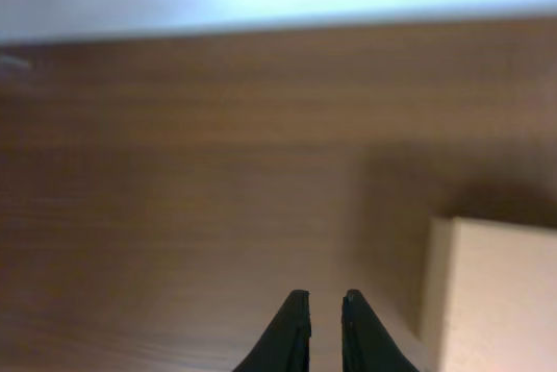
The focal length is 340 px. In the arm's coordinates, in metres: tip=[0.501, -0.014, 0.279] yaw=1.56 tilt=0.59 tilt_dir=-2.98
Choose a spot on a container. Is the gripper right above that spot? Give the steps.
Container: at (547, 300)
Where the gripper would land: (356, 246)
Offset right in the picture ≈ 0.146 m
Offset up in the picture ≈ -0.030 m
Picture right, in the arm's axes = (cos(yaw), sin(yaw)) = (cos(1.56), sin(1.56)) = (0.011, 1.000)
Picture up, in the arm's axes = (-sin(yaw), cos(yaw)) = (-1.000, 0.011)
Move = offset right × picture right + offset up × picture up = 0.146 × (0.011, 1.000) + (-0.030) × (-1.000, 0.011) = (0.032, 0.146) m
Goal = tip + move = (0.501, -0.014) + (0.032, 0.146) = (0.533, 0.132) m
Distance to move = √(0.032² + 0.146²) = 0.149 m
Lined up (within 0.02 m)? 0.149 ≥ 0.02, so no
